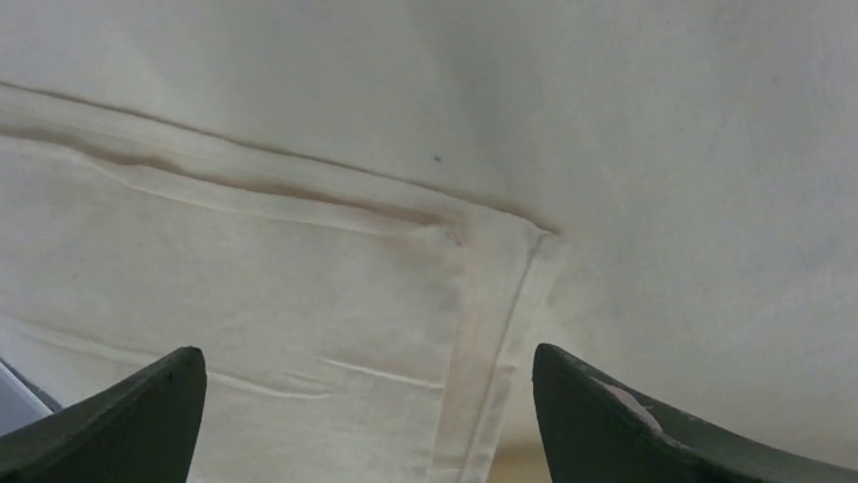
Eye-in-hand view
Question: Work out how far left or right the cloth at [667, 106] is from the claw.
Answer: Close to 76 mm right.

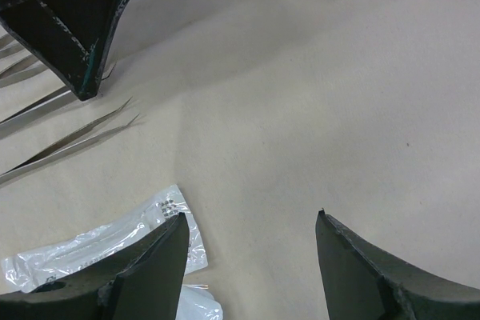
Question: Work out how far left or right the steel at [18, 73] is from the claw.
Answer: Close to 170 mm left.

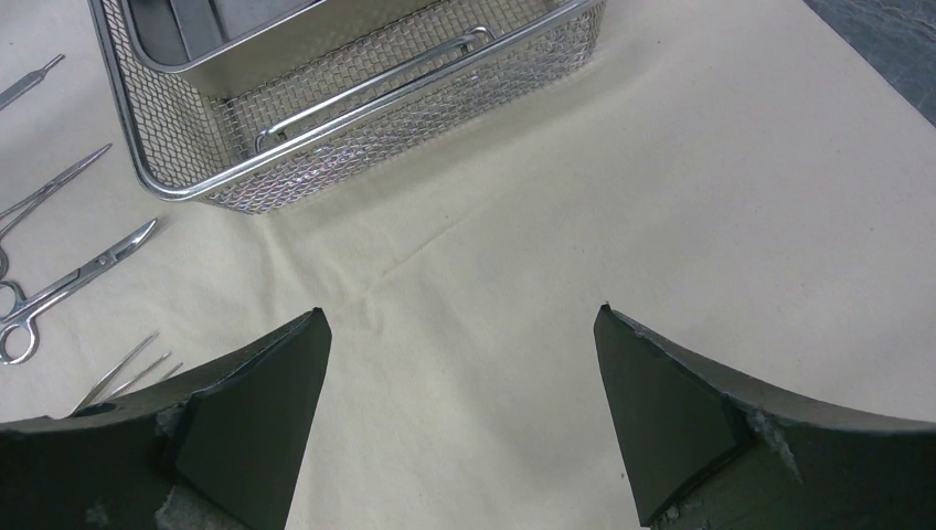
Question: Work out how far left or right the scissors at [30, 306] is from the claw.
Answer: Close to 278 mm left.

